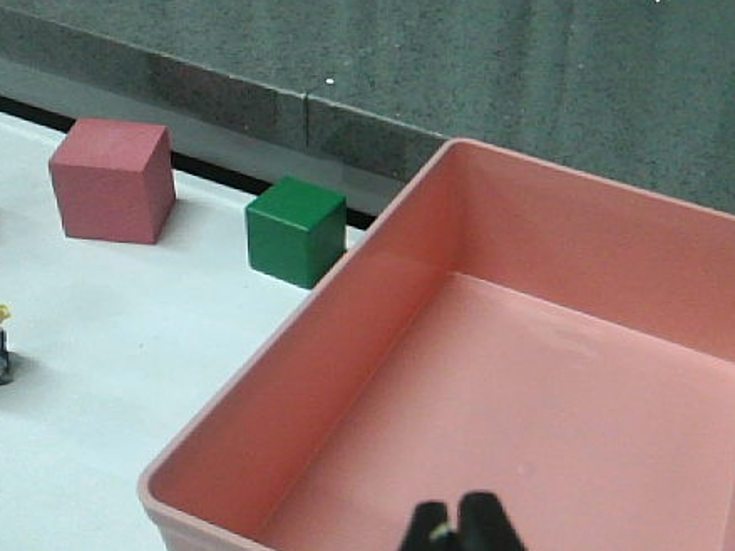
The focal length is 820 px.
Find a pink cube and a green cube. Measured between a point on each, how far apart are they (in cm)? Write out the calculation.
Pink cube: pixel (113, 180), depth ≈ 53.9 cm
Green cube: pixel (295, 225), depth ≈ 52.6 cm
Gap across the image ≈ 12.4 cm
Depth gap = 53.9 − 52.6 = 1.3 cm
Total distance = √(gap across the image² + depth gap²) = √(12.4² + 1.3²) = 12.5 cm
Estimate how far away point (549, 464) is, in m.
0.457
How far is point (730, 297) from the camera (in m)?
0.511
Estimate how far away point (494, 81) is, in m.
0.608
